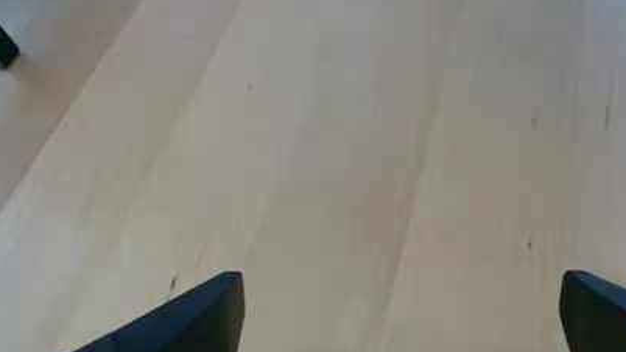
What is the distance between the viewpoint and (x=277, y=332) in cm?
14.6

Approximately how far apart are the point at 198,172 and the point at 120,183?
0.03 m

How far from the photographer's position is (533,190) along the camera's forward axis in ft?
0.52

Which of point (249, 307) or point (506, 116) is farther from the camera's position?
point (506, 116)

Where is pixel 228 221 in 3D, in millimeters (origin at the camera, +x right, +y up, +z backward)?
(-28, -15, -169)

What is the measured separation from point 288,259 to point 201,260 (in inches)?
1.11

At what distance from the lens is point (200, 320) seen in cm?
8.3

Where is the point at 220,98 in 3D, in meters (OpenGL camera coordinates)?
(-0.035, 0.029, -0.198)

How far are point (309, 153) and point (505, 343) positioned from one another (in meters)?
0.09

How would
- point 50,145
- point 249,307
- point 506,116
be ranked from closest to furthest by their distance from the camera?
1. point 249,307
2. point 506,116
3. point 50,145

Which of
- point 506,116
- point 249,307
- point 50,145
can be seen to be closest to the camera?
point 249,307

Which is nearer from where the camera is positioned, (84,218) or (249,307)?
(249,307)

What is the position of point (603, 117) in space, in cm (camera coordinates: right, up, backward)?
(10.1, 2.0, -16.8)

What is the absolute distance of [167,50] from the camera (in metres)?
0.22

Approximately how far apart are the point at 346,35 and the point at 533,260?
11.5 centimetres

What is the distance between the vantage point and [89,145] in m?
0.20

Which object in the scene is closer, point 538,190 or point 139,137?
point 538,190

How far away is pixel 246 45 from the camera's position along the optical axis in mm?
212

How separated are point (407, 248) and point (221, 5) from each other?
140 millimetres

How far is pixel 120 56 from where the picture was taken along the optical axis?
21.9cm

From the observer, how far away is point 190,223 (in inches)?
6.71

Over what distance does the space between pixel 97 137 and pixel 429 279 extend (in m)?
0.13

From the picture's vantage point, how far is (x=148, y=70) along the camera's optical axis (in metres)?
0.21
